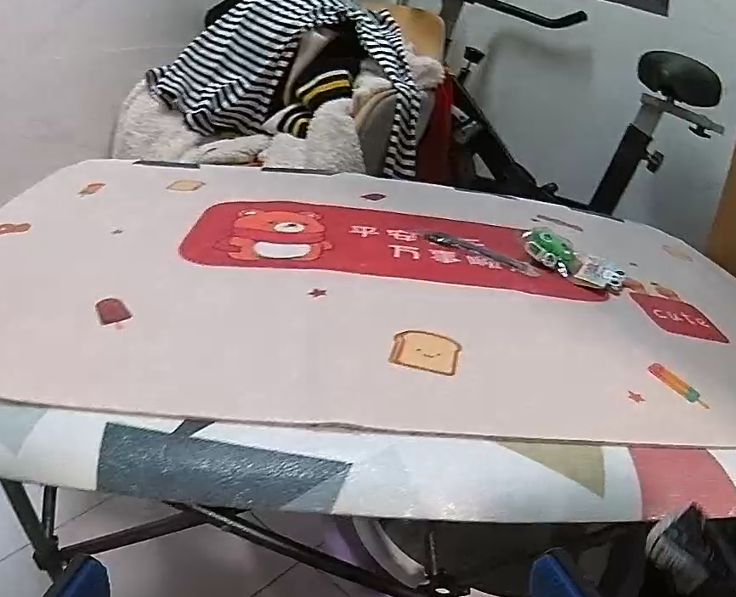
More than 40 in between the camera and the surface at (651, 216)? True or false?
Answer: True
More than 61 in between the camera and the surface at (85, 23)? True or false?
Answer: False
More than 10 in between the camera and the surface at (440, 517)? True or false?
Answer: False
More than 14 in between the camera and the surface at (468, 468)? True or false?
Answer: False
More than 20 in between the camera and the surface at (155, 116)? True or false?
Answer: True
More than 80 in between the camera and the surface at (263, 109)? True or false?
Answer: False
